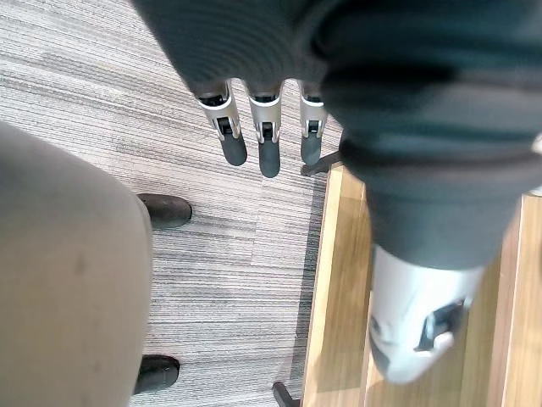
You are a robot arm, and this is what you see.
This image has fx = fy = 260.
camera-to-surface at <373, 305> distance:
3 in
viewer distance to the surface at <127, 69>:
19 in
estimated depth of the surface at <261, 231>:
23 in
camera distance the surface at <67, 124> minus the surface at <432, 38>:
16 in
